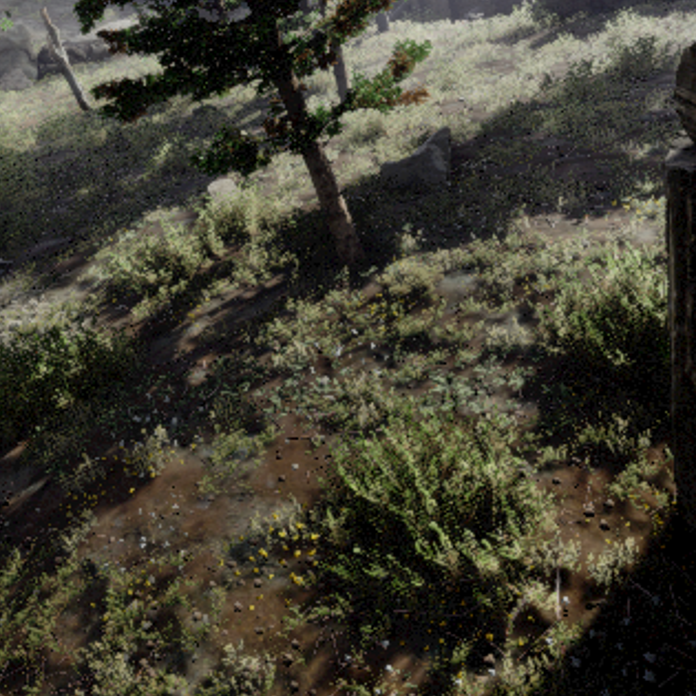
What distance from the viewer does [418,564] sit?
5464mm

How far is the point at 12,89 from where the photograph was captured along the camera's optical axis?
37854 mm

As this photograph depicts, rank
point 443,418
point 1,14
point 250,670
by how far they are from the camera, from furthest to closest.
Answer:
point 1,14
point 443,418
point 250,670

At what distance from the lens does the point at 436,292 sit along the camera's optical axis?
27.7ft

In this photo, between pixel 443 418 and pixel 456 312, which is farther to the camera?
pixel 456 312

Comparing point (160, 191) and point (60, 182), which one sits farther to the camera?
point (60, 182)

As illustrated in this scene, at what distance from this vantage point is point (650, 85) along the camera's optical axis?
1472 centimetres

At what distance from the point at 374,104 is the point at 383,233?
2.49 m

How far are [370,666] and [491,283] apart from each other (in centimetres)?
475

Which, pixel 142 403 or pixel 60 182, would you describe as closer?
pixel 142 403

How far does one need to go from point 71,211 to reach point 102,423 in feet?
30.3

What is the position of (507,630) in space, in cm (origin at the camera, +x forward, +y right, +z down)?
(481, 101, 177)

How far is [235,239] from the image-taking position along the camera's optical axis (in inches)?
443

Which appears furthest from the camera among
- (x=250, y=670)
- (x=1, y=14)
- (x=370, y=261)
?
(x=1, y=14)

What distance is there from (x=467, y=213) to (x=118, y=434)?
564cm

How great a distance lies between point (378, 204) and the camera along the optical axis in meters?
11.4

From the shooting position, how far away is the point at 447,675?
15.3 feet

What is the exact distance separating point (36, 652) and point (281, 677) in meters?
2.04

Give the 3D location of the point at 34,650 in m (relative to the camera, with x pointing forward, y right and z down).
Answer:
(5.46, -2.31, 2.18)

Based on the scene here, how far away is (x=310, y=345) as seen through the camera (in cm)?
819

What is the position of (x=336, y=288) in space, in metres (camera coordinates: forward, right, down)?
(9.27, -0.16, -0.83)

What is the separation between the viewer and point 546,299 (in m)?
7.94

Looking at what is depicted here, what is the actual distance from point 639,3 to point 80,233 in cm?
2080
